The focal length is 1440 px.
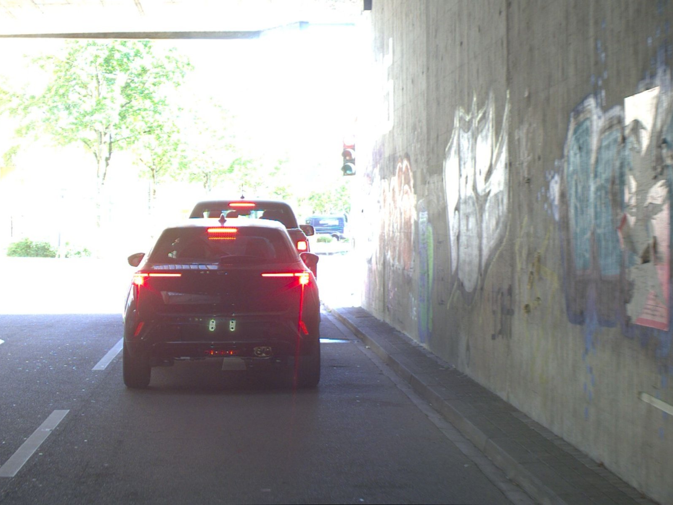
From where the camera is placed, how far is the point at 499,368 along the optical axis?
1201 centimetres

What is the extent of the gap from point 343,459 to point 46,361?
6.96 m

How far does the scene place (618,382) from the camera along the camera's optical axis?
322 inches

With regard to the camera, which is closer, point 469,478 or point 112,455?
point 469,478

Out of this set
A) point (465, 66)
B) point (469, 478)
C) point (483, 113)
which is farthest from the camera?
point (465, 66)

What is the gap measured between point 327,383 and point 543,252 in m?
3.33

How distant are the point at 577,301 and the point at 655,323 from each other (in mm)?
1799

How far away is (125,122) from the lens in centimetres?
6127

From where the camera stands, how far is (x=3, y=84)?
69.3m

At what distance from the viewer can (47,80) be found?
6769 centimetres

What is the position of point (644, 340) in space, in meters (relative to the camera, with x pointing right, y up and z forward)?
(1.63, -0.46, 7.62)

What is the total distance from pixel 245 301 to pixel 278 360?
37.7 inches

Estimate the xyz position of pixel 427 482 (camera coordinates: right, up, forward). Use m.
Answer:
(0.54, -1.36, 8.58)

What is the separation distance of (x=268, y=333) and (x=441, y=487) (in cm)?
440

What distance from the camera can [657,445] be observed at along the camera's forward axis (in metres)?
7.37

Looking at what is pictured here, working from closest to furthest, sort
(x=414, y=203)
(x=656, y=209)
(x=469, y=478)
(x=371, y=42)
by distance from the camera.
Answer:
(x=656, y=209) → (x=469, y=478) → (x=414, y=203) → (x=371, y=42)

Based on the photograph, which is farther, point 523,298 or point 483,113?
point 483,113

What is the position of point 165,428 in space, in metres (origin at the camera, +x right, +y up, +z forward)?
(-1.27, -1.30, 10.71)

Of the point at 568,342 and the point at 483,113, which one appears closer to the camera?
the point at 568,342

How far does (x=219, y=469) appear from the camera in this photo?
29.4ft

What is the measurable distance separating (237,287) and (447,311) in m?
3.22

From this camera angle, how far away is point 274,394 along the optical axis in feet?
41.8

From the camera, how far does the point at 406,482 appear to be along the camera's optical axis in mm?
8558
